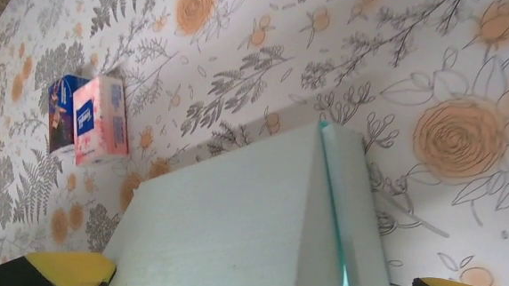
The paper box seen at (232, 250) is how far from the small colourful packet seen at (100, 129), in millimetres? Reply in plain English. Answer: In the real scene, the small colourful packet seen at (100, 129) and the paper box seen at (232, 250) are separated by 216 mm, point to point.
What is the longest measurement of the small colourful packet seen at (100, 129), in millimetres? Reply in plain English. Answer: In real life, the small colourful packet seen at (100, 129) is about 76 mm long.
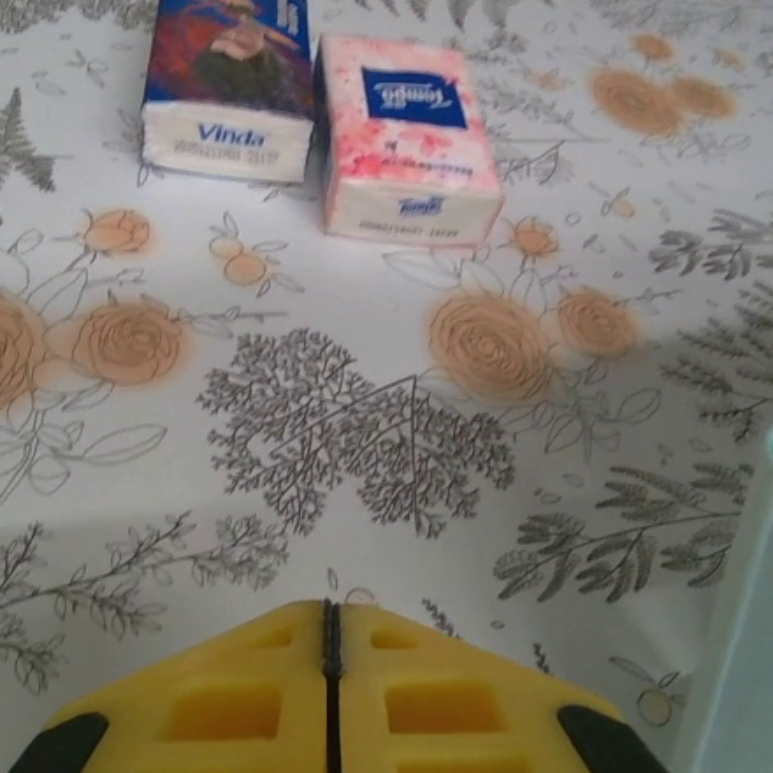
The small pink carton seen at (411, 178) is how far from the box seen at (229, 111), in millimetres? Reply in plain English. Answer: In the real scene, the box seen at (229, 111) and the small pink carton seen at (411, 178) are separated by 57 mm, point to point.
